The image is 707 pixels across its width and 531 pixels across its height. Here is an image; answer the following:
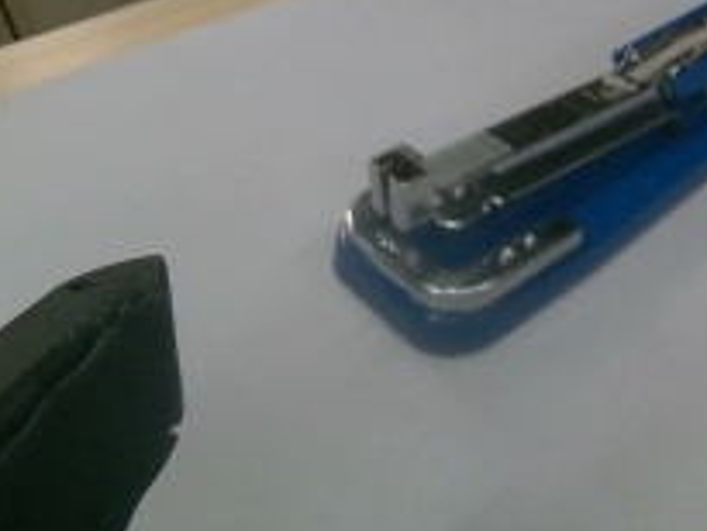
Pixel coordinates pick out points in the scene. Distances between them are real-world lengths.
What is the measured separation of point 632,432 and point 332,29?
22.8 centimetres

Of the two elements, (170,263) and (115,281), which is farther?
(170,263)

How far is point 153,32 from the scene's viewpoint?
1.287 feet

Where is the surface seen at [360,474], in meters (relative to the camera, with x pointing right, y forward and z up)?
(0.002, 0.164, -0.045)

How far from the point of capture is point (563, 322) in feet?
0.61

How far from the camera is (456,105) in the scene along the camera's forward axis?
0.27m

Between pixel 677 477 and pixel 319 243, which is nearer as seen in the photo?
pixel 677 477

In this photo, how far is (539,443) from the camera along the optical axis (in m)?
0.16

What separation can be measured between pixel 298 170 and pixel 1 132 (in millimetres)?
119

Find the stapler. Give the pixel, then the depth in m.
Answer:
(591, 177), 0.206 m

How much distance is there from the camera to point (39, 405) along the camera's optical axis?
7.0 centimetres

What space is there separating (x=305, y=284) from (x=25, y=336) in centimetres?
13.4

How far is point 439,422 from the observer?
17.0 cm

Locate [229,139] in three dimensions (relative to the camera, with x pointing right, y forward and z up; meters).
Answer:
(-0.043, 0.269, 0.045)

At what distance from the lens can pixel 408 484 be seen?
0.525 ft

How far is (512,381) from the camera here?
0.578 ft

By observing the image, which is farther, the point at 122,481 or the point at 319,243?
the point at 319,243
